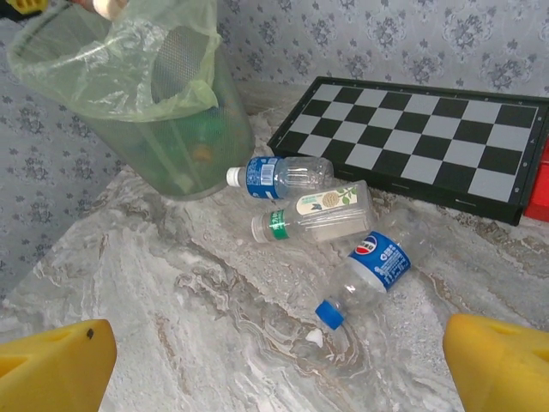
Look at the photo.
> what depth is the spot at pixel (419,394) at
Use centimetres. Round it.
33
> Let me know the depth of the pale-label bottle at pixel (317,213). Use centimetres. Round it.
41
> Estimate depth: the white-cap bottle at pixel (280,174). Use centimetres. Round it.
47
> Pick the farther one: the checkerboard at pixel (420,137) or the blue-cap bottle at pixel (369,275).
checkerboard
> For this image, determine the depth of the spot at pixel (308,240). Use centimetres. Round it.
45
